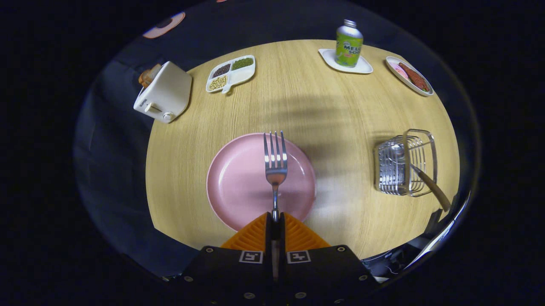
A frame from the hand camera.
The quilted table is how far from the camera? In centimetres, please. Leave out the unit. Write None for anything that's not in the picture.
None

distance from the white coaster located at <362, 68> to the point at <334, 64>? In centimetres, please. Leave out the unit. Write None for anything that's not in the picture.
8

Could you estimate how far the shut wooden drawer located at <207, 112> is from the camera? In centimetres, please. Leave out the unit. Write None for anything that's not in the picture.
None

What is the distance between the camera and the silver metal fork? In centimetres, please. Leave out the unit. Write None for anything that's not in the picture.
17

